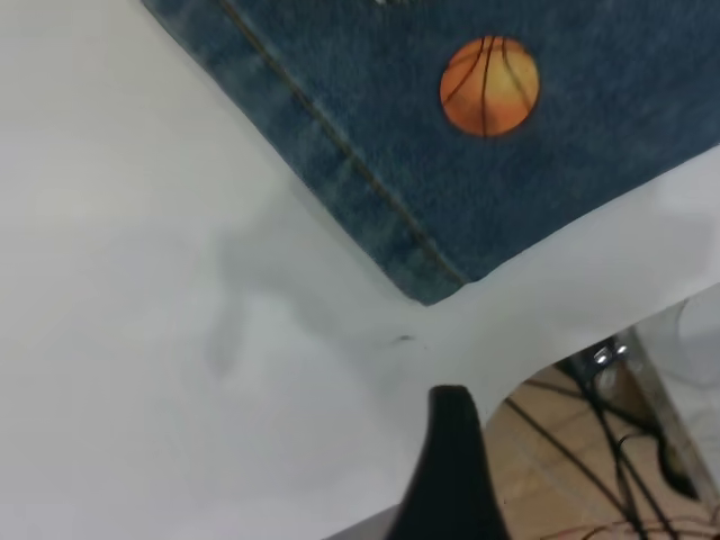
Which is the more faraway one, point (439,420) or point (435,511)?
Point (439,420).
What is the distance between the camera and point (438,451) in cm? Roughly is fine.
Approx. 10 cm.
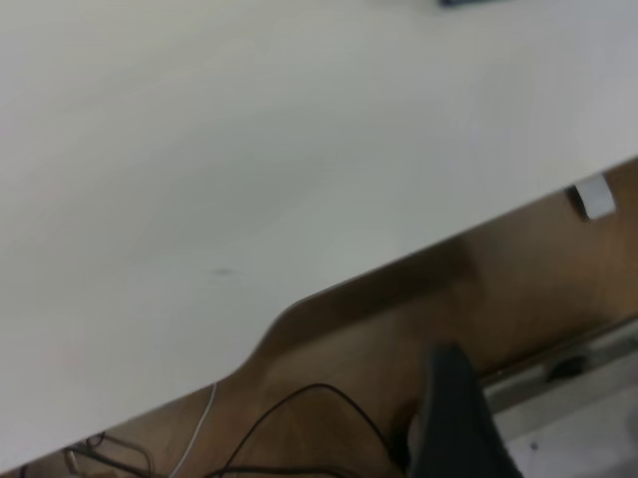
What is the distance between the camera and point (479,457) in cm? Roughly is fine.
Approx. 9 cm.
